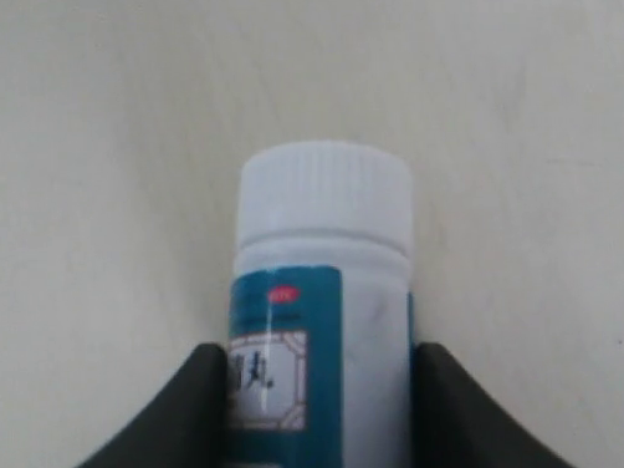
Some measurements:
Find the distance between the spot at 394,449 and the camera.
9.9 centimetres
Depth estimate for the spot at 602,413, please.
12.2 centimetres
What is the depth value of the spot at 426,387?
10.2 centimetres
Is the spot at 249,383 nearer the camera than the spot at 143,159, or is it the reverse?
The spot at 249,383
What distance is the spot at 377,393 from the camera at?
9.9 centimetres
